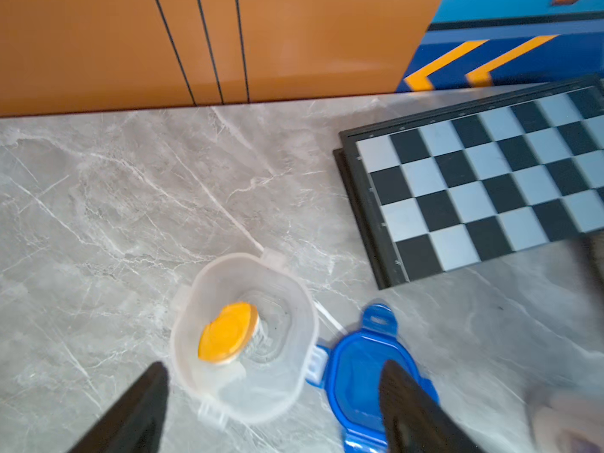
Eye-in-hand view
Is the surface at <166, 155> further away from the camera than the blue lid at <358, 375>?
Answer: yes
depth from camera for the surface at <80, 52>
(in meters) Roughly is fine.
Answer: 0.27 meters
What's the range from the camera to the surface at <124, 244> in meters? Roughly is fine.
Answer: 0.30 meters
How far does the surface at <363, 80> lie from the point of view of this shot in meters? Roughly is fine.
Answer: 0.37 meters
